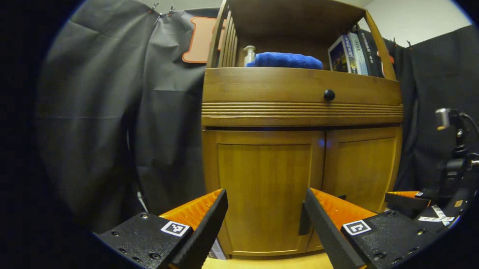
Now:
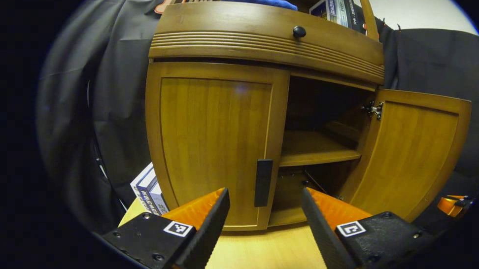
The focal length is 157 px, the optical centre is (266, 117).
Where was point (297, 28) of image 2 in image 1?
[327, 91]
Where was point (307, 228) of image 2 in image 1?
hidden
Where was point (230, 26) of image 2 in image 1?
[270, 96]
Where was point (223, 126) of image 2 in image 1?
[273, 180]
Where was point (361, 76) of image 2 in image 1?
[383, 121]
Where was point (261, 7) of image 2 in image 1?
[293, 71]
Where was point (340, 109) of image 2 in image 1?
hidden
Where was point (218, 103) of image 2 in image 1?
[268, 163]
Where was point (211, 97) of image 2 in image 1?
[262, 158]
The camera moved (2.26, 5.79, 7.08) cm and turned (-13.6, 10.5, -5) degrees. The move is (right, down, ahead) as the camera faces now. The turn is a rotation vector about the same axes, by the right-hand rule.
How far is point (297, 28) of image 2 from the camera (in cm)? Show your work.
Same point in image 1: (327, 91)
Lens distortion: too large to triangulate
Estimated depth ≈ 24.3 cm
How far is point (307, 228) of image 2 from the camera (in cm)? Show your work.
Same point in image 1: hidden, so can't triangulate
Estimated depth ≈ 44.4 cm
